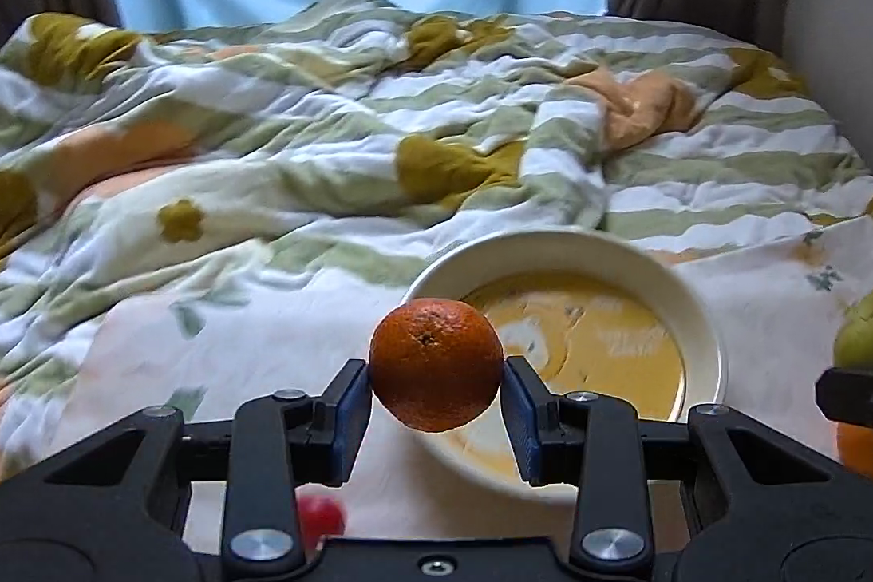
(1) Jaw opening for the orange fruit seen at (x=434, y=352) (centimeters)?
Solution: 3.0 centimetres
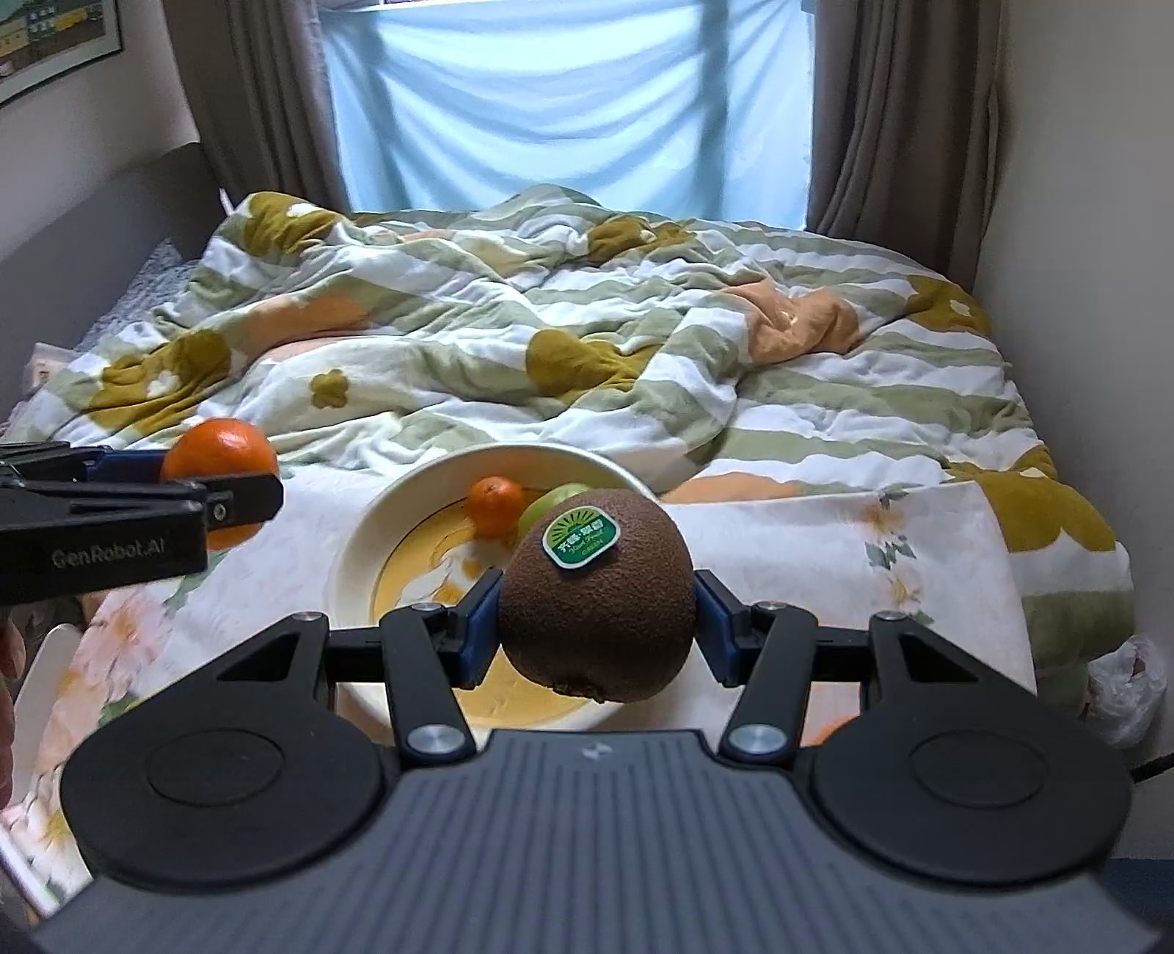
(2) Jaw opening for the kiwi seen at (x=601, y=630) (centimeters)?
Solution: 4.3 centimetres
